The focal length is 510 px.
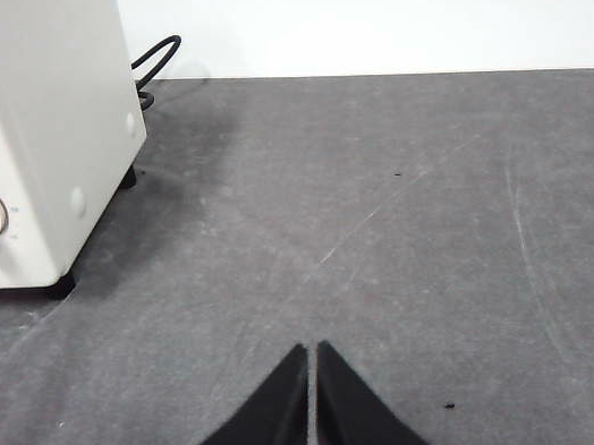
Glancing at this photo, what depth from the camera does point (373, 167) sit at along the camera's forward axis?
46.6 centimetres

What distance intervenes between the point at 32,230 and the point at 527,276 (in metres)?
0.293

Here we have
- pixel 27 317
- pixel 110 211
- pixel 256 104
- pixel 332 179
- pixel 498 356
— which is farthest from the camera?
pixel 256 104

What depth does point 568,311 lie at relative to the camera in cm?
29.7

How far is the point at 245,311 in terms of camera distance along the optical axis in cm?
30.9

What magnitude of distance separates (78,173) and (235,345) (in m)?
0.143

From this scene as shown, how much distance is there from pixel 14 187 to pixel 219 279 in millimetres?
131

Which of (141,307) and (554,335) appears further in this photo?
(141,307)

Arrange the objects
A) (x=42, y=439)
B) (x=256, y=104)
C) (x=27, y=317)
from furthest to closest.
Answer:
(x=256, y=104), (x=27, y=317), (x=42, y=439)

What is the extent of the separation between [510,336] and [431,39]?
49.1cm

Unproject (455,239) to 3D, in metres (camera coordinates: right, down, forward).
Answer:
(0.114, 0.012, 0.365)

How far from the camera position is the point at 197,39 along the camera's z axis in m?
0.673

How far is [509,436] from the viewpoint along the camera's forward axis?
0.230m

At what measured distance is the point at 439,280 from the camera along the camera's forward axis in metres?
0.327

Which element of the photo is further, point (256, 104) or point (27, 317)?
point (256, 104)

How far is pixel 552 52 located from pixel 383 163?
365mm

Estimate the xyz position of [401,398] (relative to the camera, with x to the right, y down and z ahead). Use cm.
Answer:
(5.2, 8.8, 25.1)

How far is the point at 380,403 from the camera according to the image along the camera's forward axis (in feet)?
0.295

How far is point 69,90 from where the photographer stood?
309mm

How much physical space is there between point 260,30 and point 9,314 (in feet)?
1.574

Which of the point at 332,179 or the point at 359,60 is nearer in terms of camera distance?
the point at 332,179

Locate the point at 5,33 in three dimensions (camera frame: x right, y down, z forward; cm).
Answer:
(-13.6, -8.9, 24.6)

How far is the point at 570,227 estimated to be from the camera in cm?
37.1
